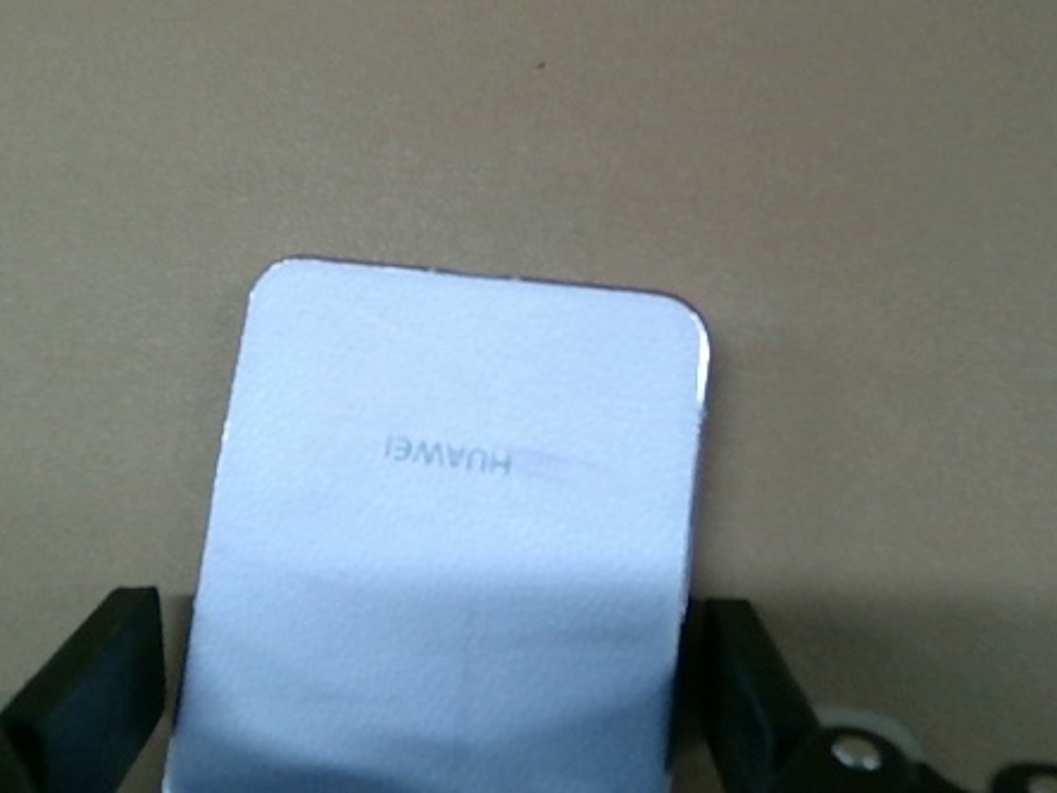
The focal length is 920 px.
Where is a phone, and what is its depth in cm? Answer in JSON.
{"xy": [451, 517], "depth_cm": 14.2}
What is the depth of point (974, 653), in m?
0.15
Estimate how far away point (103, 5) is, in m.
0.19
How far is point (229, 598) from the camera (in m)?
0.14
